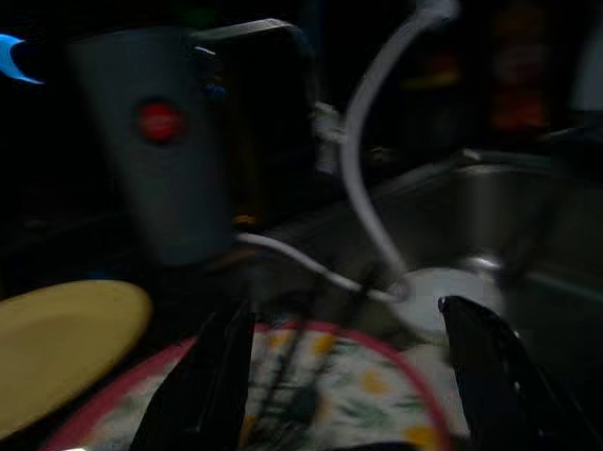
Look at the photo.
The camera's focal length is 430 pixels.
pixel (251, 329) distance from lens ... 4.2 inches.
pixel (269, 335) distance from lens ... 11.5 inches.
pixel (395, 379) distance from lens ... 9.1 inches.
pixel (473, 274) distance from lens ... 25.2 inches.
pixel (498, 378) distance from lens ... 2.9 inches.
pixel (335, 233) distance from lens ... 21.5 inches.
